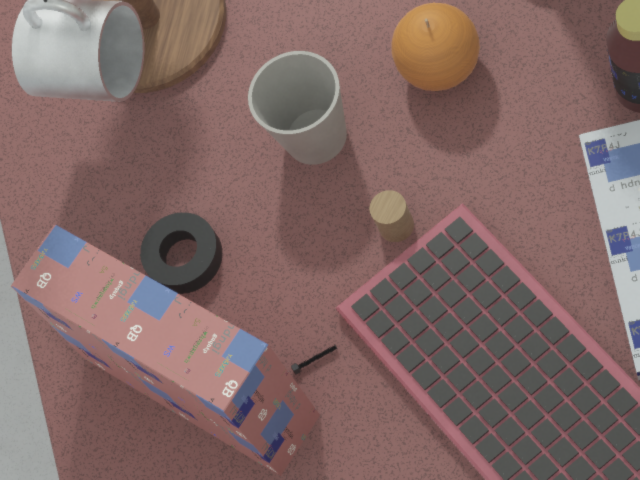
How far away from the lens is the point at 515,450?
4.245ft

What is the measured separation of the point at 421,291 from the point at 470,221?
0.227ft

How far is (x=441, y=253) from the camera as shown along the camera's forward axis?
1371 mm

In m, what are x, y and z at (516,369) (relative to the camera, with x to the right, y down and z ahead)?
(0.147, 0.097, 1.319)

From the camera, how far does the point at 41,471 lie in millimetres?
2151

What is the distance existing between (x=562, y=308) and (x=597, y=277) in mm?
41

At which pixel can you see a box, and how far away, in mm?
(168,348), 1234 mm

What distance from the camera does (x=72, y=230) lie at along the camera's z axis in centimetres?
147.6

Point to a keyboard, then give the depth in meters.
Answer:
[498,360], 1.328 meters

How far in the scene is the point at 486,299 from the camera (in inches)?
53.03

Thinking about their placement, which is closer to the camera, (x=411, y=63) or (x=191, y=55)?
(x=411, y=63)

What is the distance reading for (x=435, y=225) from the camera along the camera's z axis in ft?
4.552

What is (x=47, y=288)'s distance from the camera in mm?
1276

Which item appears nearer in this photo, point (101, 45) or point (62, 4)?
point (62, 4)

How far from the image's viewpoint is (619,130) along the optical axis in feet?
4.514

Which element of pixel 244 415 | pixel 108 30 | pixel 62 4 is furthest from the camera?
pixel 108 30

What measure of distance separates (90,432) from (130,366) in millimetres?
132

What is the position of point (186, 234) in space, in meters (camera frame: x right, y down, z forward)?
(-0.109, -0.004, 1.437)

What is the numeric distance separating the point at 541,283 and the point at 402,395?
138 mm
